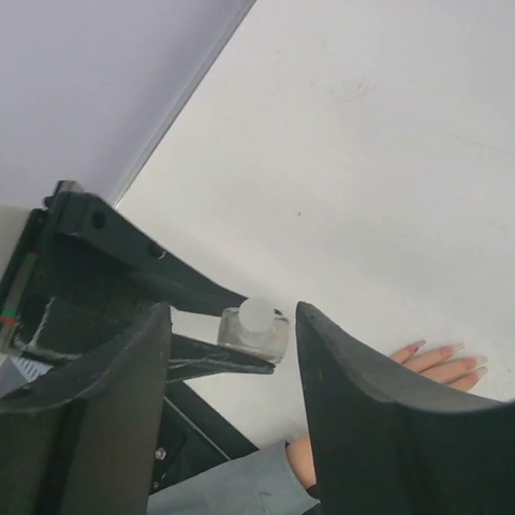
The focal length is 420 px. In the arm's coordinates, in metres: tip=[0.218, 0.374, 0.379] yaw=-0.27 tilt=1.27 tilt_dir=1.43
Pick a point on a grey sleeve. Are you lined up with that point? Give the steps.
Grey sleeve: at (258, 483)
Spot straight below the gripper: (288, 342)
Error right in the image ≈ -0.111 m
Error up in the image ≈ -0.097 m
Image right, in the arm's axes = (cos(yaw), sin(yaw)) = (cos(-0.27), sin(-0.27)) = (0.964, -0.267)
Image up, in the arm's axes = (-sin(yaw), cos(yaw)) = (0.267, 0.964)
Move = error right × image right + error up × image up = -0.111 × (0.964, -0.267) + (-0.097) × (0.267, 0.964) = (-0.133, -0.064) m
Target = tip + move = (0.218, 0.374) + (-0.133, -0.064) = (0.085, 0.310) m
Distance to move = √((-0.133)² + (-0.064)²) = 0.148 m
Lined up (within 0.02 m)? 0.148 ≥ 0.02, so no
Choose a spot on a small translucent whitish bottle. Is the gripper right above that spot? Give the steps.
Small translucent whitish bottle: at (252, 329)
Spot straight below the gripper: (288, 342)
Error right in the image ≈ -0.012 m
Error up in the image ≈ 0.004 m
Image right, in the arm's axes = (cos(yaw), sin(yaw)) = (cos(-0.27), sin(-0.27)) = (0.964, -0.267)
Image up, in the arm's axes = (-sin(yaw), cos(yaw)) = (0.267, 0.964)
Move = error right × image right + error up × image up = -0.012 × (0.964, -0.267) + 0.004 × (0.267, 0.964) = (-0.011, 0.007) m
Target = tip + move = (0.218, 0.374) + (-0.011, 0.007) = (0.207, 0.381) m
Distance to move = √((-0.011)² + 0.007²) = 0.013 m
Lined up (within 0.02 m)? 0.013 < 0.02, so yes
